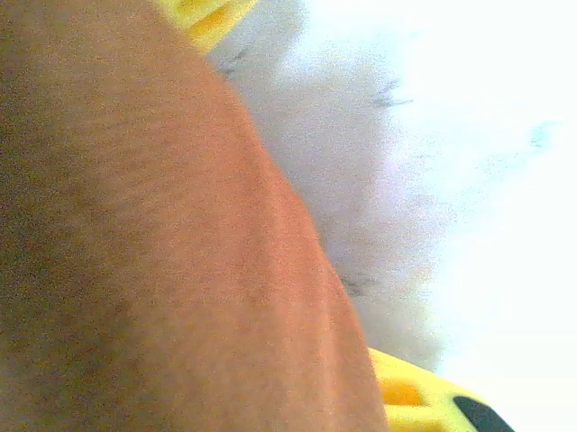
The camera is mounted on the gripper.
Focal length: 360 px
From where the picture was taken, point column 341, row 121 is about 10.3 centimeters away.
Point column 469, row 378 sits 10.2 centimeters from the camera.
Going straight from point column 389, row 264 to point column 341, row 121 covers 4.5 centimeters.
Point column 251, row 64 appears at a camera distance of 11.3 centimeters.
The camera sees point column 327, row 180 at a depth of 11.0 centimeters.
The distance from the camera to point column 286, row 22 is 10.4 centimeters.
